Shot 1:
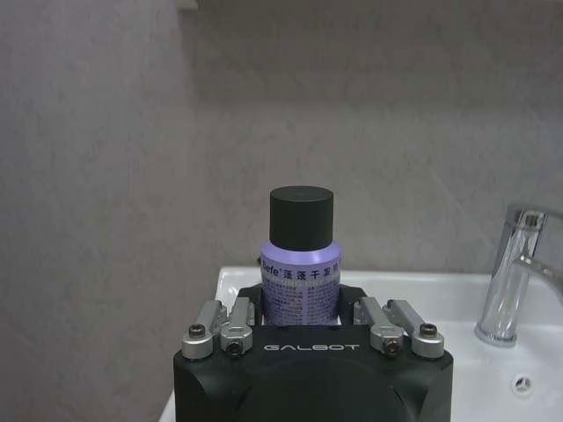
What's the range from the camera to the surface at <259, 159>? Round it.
0.51 metres, roughly.
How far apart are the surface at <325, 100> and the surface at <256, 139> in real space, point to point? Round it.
It comes to 0.11 metres.
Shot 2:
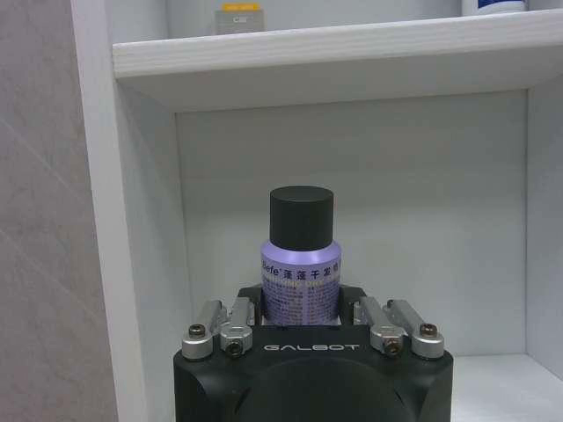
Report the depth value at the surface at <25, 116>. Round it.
Maybe 0.28 metres.
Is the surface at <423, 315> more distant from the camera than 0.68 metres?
no
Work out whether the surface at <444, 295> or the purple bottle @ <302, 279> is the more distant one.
The surface at <444, 295> lies farther out.
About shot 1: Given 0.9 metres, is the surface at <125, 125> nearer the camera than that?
yes
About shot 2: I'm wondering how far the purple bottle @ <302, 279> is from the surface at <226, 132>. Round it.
Approximately 0.14 metres.
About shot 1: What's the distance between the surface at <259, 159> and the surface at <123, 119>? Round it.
That's roughly 0.21 metres.
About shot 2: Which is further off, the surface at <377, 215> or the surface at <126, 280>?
It would be the surface at <377, 215>.
